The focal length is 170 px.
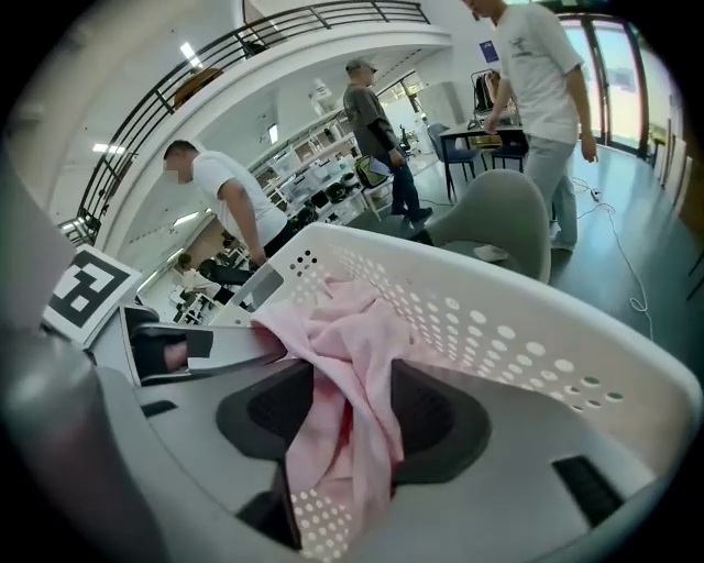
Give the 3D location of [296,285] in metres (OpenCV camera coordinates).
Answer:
(-0.081, 0.009, 0.246)

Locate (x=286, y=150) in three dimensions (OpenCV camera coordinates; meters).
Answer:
(-0.891, -1.839, 1.909)

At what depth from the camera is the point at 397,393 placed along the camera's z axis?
0.099 m

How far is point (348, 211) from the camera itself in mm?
2972

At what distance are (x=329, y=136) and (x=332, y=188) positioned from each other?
827 mm

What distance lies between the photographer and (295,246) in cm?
22.9

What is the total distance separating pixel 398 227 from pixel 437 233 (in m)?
1.422

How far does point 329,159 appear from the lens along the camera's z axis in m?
2.130

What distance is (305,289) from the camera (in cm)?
25.0

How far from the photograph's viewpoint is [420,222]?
1798 mm

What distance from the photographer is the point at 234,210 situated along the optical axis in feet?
2.048

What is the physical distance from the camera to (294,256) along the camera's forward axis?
9.17 inches

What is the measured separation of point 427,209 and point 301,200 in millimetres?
1781

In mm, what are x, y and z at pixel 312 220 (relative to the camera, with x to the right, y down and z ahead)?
(-591, -960, 2557)

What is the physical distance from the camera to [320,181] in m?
2.309
